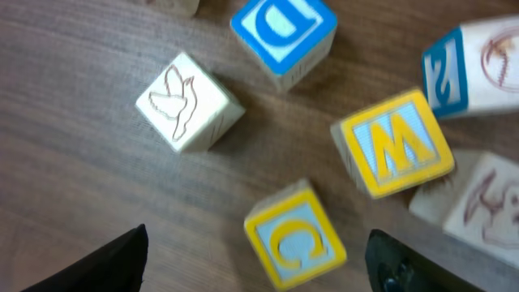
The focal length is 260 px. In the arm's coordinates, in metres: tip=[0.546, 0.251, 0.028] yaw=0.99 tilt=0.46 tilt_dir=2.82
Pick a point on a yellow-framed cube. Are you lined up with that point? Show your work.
Yellow-framed cube: pixel (294, 239)
Where the gripper would land: (258, 237)
Offset right in the image ≈ 0.014 m
Offset up in the image ≈ -0.001 m
Image right, in the arm's axes = (cos(yaw), sin(yaw)) = (cos(0.99), sin(0.99)) = (0.549, 0.836)
Image up, in the arm's axes = (-sin(yaw), cos(yaw)) = (-0.836, 0.549)
Move = offset right · image right + offset up · image up = 0.014 · (0.549, 0.836) + (-0.001) · (-0.836, 0.549) = (0.009, 0.011) m
New position = tip + move = (0.546, 0.251) + (0.009, 0.011) = (0.555, 0.262) m
Length of the move = √(0.009² + 0.011²) = 0.014 m
Lined up (within 0.02 m)? 0.014 < 0.02, so yes
